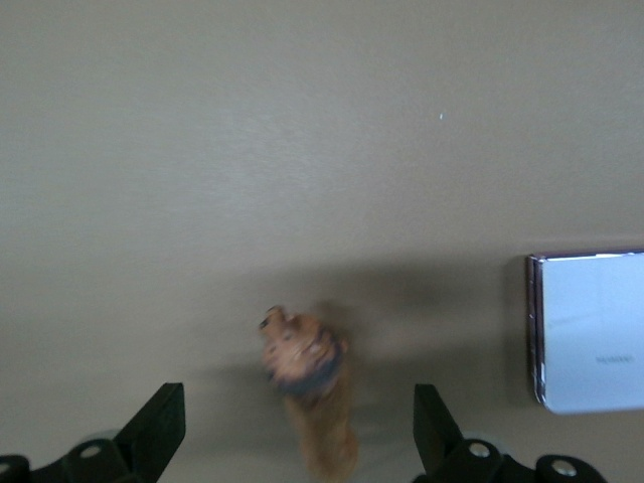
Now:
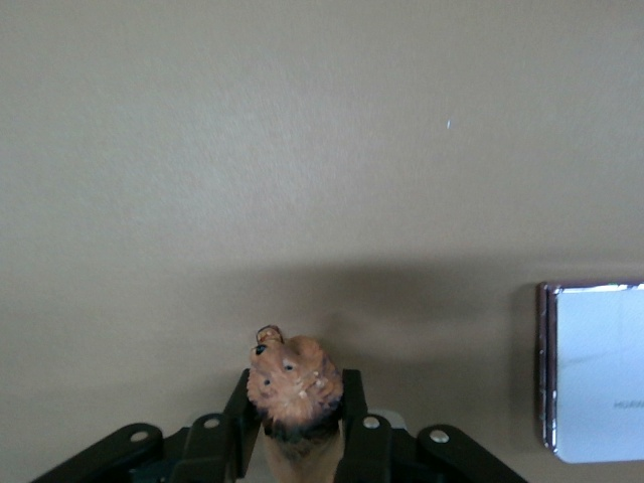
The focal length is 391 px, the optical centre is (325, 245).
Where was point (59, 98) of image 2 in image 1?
[102, 108]
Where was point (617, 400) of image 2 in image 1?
[599, 357]
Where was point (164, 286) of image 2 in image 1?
[196, 268]
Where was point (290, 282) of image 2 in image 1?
[305, 261]
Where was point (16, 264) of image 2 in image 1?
[70, 253]
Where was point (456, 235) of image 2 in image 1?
[451, 215]
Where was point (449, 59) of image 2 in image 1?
[439, 59]
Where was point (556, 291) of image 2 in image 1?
[542, 260]
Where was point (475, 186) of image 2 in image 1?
[467, 171]
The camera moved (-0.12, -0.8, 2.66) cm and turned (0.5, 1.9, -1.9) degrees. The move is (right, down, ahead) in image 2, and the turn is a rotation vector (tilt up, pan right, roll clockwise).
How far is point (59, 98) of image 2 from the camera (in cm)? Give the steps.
In image 1: (102, 108)
Lens distortion: small
Without the rotation = (102, 108) rotated by (-0.5, -1.9, 1.9) degrees = (90, 102)
Disparity in x = 90 − 59 = 31 px
Pixels from centre = 90 − 325 = -235 px
Depth = (focal length × move right − pixels from centre × move ahead) / disparity = (391 × (-0.12) − (-235) × 2.66) / 31 = (-46.92 − (-625.1)) / 31 = 578.18 / 31 = 18.7 cm
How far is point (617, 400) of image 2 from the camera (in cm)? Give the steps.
In image 1: (599, 357)
Lens distortion: small
Without the rotation = (599, 357) rotated by (-0.5, -1.9, 1.9) degrees = (577, 367)
Disparity in x = 577 − 617 = -40 px
Pixels from centre = 577 − 325 = 252 px
Depth = (focal length × move right − pixels from centre × move ahead) / disparity = (391 × (-0.12) − 252 × 2.66) / (-40) = (-46.92 − 670.32) / (-40) = -717.24 / (-40) = 17.9 cm
